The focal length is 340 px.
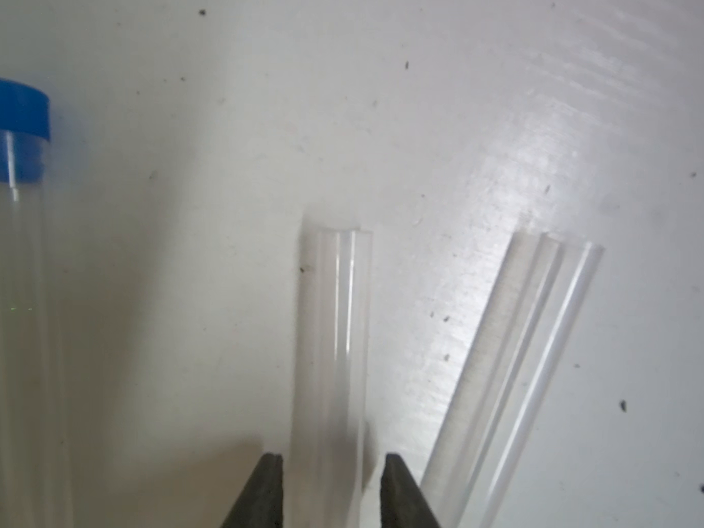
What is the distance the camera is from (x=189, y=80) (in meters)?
0.090

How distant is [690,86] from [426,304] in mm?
93

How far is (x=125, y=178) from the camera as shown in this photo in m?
0.090

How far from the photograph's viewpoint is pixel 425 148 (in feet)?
0.319

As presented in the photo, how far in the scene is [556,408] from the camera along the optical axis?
106 mm

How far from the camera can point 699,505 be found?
0.371 ft

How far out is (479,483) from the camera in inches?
4.16

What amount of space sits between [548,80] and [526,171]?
0.023 m

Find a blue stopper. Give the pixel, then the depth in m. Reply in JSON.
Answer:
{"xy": [2, 106], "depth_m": 0.077}

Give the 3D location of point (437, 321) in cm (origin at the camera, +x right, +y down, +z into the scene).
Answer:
(2.4, 1.6, 10.1)

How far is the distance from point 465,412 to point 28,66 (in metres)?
0.150

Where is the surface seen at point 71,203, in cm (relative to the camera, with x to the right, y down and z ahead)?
(-7.6, -1.5, 8.9)

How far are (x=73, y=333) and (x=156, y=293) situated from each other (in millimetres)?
26

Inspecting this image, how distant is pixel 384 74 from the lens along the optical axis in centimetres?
9.5

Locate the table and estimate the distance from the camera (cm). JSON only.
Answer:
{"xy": [639, 132], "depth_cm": 10.2}

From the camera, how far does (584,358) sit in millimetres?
106
